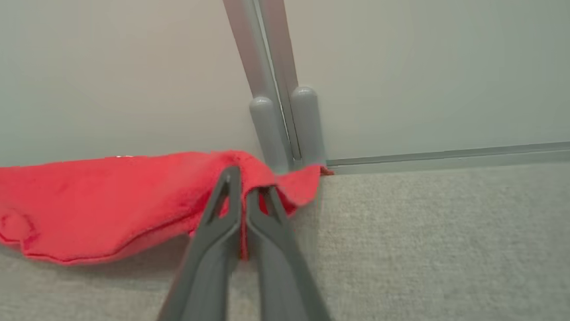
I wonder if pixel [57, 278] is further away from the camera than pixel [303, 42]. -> No
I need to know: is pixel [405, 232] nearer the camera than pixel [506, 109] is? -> Yes
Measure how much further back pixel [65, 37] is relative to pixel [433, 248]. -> Around 267 mm
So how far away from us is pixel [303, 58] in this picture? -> Around 462 mm
